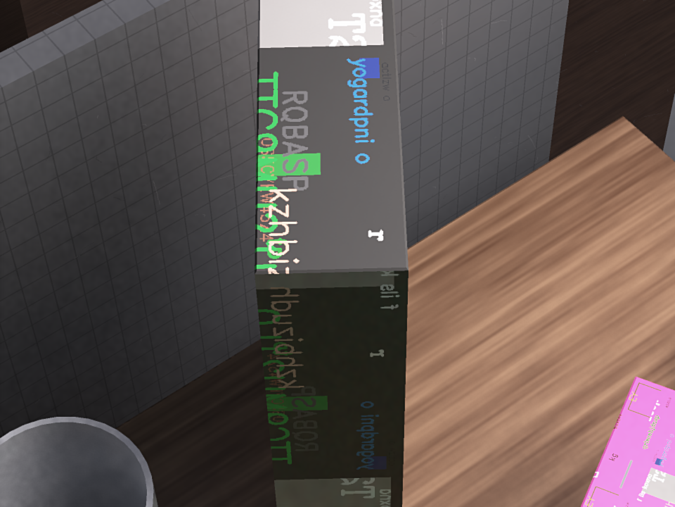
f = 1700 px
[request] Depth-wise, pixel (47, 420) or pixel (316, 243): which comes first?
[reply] pixel (316, 243)
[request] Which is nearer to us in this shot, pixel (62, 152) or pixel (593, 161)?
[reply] pixel (62, 152)
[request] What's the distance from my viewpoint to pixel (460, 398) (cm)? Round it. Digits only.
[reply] 93
